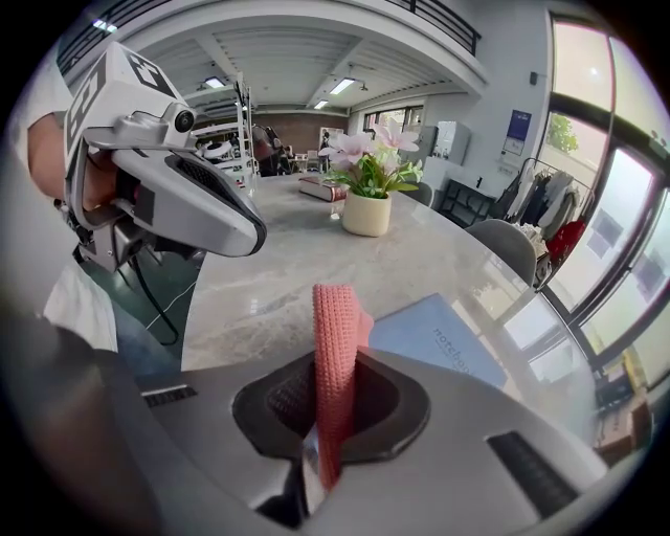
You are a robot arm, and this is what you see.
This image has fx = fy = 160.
### 30 centimeters: is pixel (339, 199) farther than that from the camera? Reply YES or NO.
YES

### For this image, determine the depth of the cloth at (335, 351).
7 centimeters

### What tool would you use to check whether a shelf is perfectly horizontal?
A spirit level

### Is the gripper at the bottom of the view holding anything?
Yes, it is holding a pink textured cloth.

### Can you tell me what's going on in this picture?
A gripper holds a pink textured cloth over a pale marble-look table with a blue notebook and a potted plant, while a person holds another gripper device on the left in a bright, open room.

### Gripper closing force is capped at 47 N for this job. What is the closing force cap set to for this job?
The closing force is capped at 47 N.

### What depth would a depth sensor at the camera report for pixel (227, 148)?
143 centimeters

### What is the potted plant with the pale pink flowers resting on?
It is resting on the pale marble-look table.

